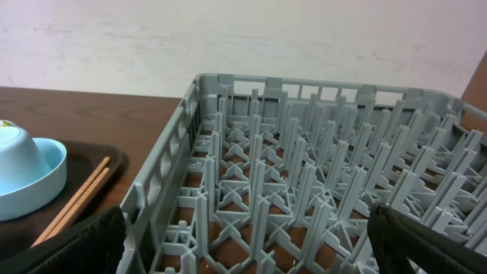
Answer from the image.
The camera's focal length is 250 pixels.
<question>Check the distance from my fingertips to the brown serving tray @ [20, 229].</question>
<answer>12.1 inches</answer>
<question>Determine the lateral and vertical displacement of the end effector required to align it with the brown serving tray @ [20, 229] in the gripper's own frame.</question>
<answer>9.6 inches left and 5.3 inches down</answer>
